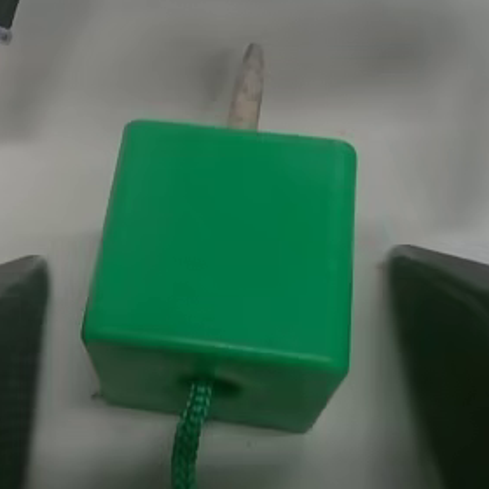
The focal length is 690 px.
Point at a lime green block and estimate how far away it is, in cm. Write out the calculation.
Position in the image: (222, 278)
Opposite edges: (101, 254), (349, 291)
Size in the image = sqrt((349 - 101)^2 + (291 - 254)^2) = 251 px
Physical size ≈ 2.8 cm
Depth = focal length * physical size / size in the image = 690 * 2.8 / 251 = 7.7 cm
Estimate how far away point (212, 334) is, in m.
0.072
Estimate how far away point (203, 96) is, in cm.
12.3
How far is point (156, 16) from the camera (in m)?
0.135
